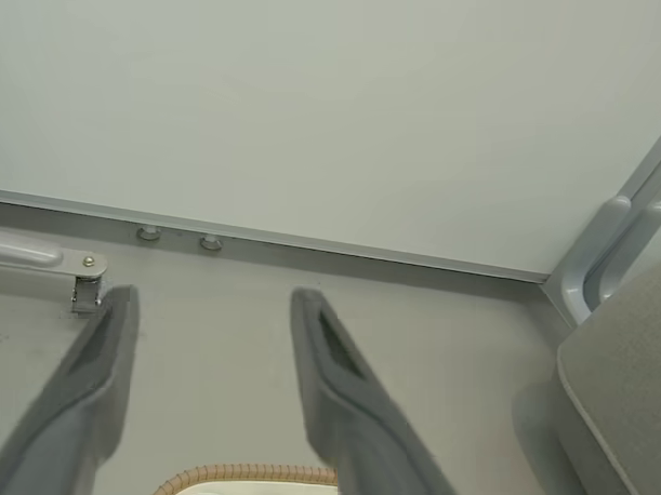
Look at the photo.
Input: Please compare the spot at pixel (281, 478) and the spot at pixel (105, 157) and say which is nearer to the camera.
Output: The closer one is the spot at pixel (281, 478).
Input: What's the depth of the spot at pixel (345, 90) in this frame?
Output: Roughly 681 millimetres from the viewpoint.
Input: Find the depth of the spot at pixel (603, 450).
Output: About 615 millimetres.
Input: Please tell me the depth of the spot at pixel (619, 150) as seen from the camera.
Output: Around 826 millimetres.
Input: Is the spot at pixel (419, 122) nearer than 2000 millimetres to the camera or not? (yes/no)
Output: yes
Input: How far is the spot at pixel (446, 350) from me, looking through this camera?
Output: It's roughly 831 millimetres from the lens.
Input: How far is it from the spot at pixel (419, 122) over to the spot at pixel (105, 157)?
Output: Straight line: 410 millimetres.
